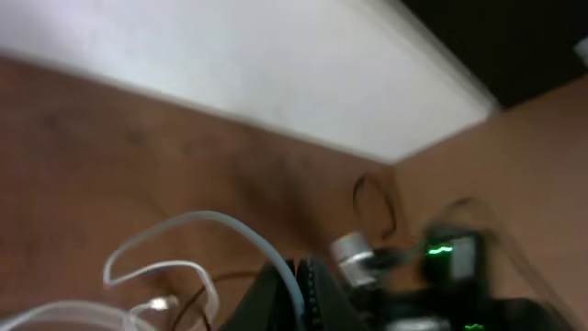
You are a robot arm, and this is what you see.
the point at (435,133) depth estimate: 37.9 inches.
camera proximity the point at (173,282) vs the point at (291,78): The point at (173,282).
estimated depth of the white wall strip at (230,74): 21.8 inches.
